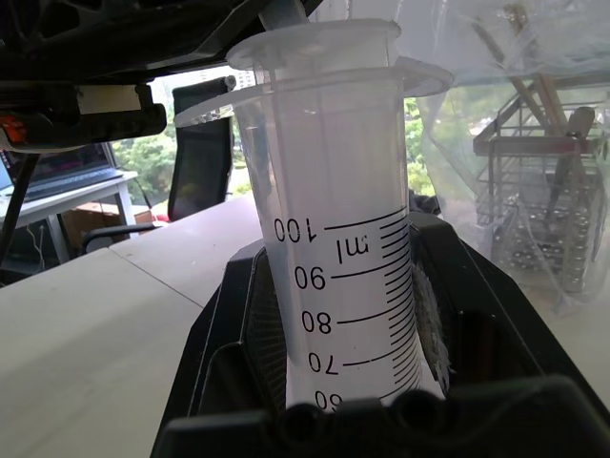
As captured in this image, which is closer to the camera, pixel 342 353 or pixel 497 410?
pixel 497 410

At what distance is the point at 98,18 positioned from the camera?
71mm

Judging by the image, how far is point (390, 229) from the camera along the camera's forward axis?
0.255 ft

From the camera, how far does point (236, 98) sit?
2.92 inches

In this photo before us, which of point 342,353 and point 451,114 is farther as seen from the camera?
point 451,114

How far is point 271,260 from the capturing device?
3.33 inches

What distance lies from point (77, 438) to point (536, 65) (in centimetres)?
38.8

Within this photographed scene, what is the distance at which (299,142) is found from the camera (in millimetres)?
72

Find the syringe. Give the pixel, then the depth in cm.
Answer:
(334, 239), 7.5 cm

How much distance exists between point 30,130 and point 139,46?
44 millimetres

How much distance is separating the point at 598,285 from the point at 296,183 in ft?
1.23

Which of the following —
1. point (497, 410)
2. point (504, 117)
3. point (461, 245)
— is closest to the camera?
point (497, 410)

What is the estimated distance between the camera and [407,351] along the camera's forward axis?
0.288 feet

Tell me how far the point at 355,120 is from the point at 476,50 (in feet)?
0.84

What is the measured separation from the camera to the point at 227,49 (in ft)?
0.27

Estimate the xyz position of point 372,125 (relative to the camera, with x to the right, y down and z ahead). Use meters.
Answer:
(0.014, -0.020, 0.073)

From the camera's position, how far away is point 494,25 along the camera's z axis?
0.871ft

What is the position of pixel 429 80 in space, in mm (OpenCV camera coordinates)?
(28, -32, 81)
